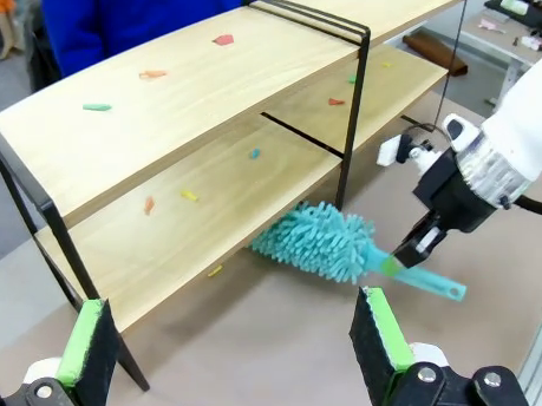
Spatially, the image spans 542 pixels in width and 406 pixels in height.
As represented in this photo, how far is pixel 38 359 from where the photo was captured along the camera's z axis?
1.720 ft

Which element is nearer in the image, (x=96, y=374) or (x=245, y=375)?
(x=96, y=374)

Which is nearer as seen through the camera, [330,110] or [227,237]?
[227,237]

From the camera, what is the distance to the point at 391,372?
4.06 inches

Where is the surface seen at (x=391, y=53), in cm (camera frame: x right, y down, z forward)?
(26.6, -32.1, 87.0)

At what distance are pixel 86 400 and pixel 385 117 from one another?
26.69 inches

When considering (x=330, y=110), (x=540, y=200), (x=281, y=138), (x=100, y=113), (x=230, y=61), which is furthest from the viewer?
(x=540, y=200)

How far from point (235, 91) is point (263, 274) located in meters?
0.338

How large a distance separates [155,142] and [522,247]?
69.4 centimetres

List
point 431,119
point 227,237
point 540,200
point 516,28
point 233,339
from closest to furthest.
point 227,237 → point 233,339 → point 540,200 → point 431,119 → point 516,28

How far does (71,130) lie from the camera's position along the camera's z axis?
14.38 inches

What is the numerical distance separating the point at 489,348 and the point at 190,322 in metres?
0.459

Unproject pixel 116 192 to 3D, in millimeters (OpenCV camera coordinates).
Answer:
(-123, -8, 326)

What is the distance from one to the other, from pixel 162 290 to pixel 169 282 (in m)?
0.013

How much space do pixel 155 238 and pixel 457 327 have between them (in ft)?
1.532

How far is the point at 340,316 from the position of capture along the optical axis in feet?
2.031

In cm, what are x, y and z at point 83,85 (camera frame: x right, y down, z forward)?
(-20.2, -12.8, 42.2)

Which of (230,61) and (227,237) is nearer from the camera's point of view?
(230,61)

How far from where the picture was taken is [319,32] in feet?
1.705

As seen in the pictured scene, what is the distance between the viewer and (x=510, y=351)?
22.49 inches

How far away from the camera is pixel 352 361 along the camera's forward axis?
568 millimetres

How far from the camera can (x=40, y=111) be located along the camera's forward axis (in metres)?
0.389

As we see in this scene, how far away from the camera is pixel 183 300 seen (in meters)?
0.630
